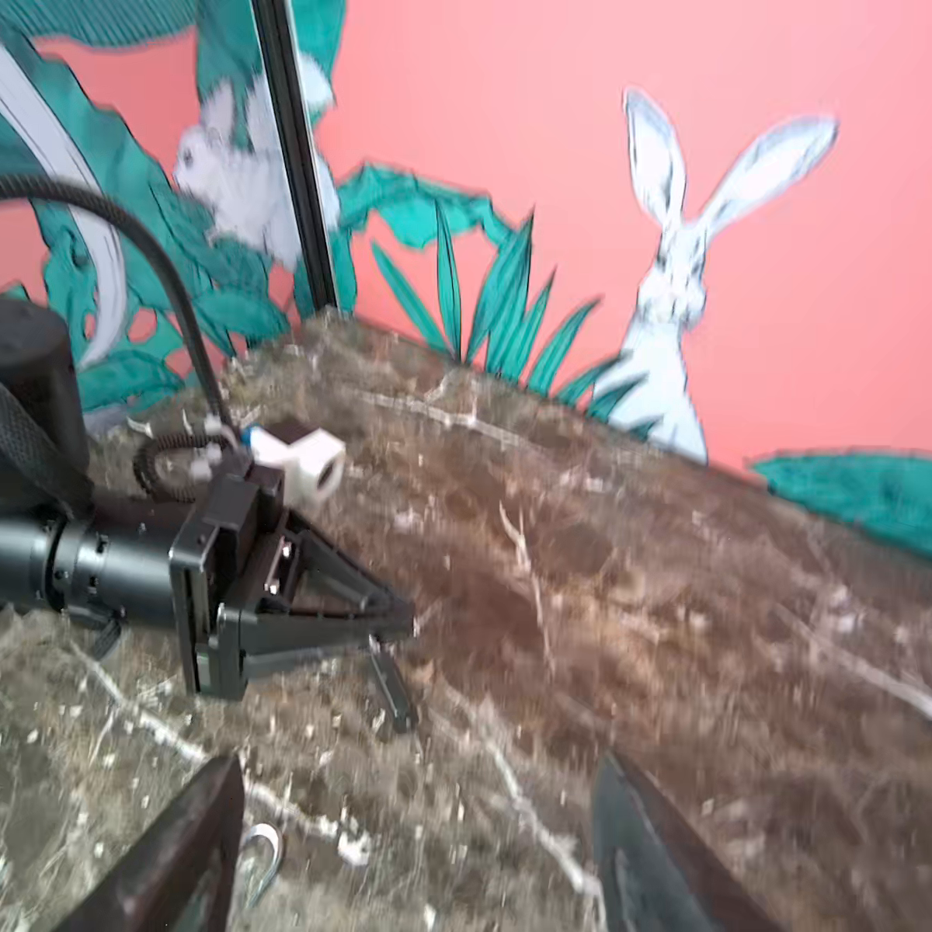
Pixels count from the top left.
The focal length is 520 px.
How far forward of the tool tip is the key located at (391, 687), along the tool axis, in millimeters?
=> It's 227 millimeters.
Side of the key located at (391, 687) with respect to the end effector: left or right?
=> Left, no doubt.
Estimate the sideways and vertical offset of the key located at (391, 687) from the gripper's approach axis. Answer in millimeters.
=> The gripper should go 13 millimeters to the left and 220 millimeters down.
